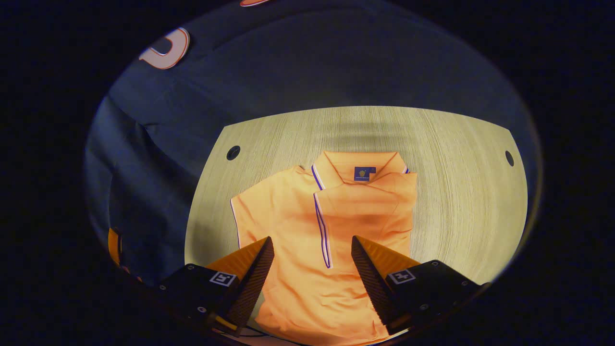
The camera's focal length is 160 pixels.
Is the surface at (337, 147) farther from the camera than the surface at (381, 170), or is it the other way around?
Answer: The surface at (337, 147).
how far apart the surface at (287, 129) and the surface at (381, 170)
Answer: 26.6 cm.
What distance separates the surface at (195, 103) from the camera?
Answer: 33.3 cm.
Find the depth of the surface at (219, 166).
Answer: 41.8 cm.
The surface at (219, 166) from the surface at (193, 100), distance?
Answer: 27.1 cm.
